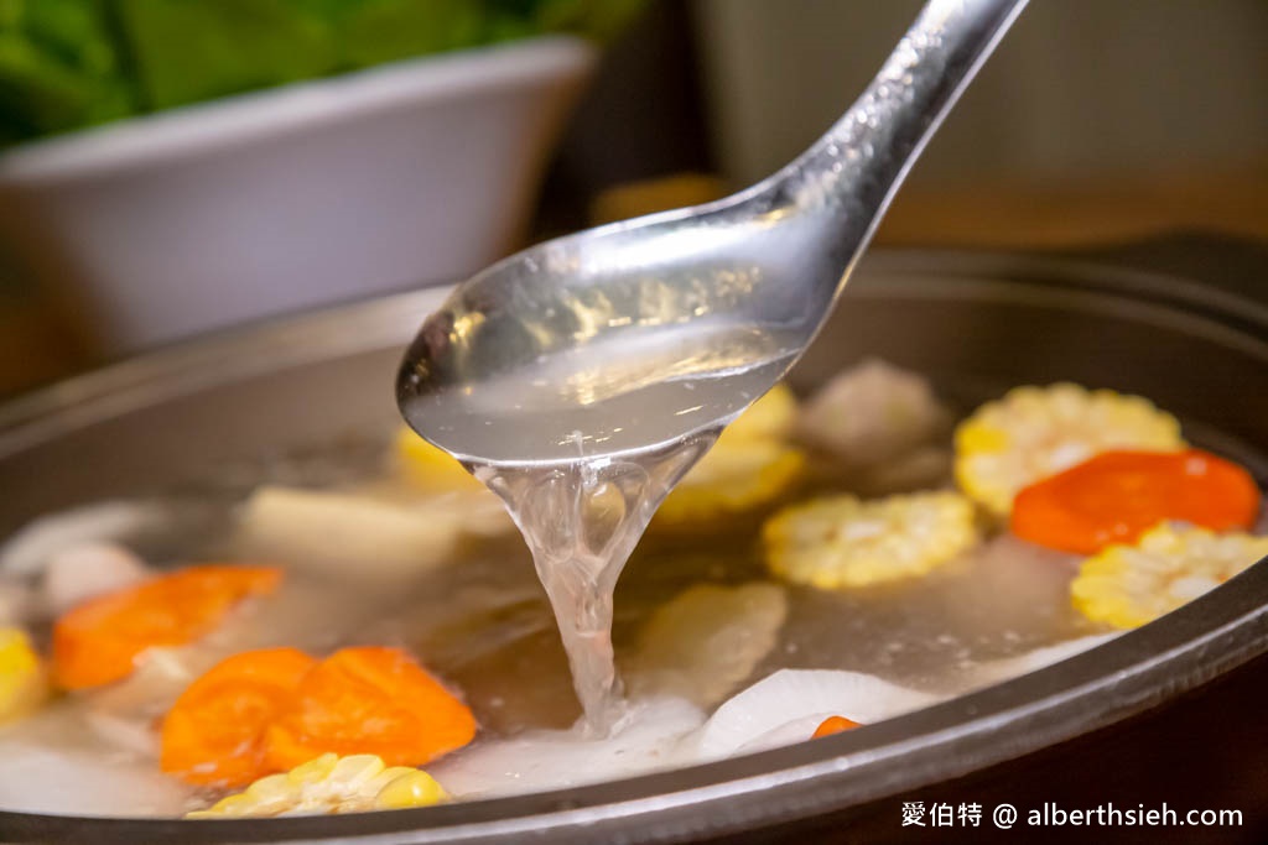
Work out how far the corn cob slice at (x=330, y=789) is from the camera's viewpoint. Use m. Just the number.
0.352
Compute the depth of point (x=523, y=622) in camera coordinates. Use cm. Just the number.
41.9
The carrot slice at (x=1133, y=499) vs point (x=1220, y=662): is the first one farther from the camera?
yes
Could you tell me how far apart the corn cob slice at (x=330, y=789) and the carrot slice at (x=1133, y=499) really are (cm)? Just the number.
18.3
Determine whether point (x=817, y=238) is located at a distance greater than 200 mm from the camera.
yes
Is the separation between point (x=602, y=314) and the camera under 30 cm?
no
